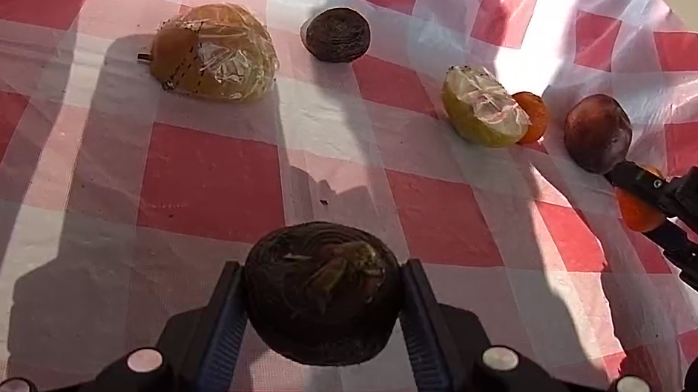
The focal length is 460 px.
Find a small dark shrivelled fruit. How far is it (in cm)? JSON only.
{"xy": [320, 284], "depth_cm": 10.0}
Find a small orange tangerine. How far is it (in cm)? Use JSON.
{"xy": [535, 107], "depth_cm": 30.0}
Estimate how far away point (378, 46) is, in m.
0.322
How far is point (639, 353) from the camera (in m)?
0.206
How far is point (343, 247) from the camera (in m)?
0.108
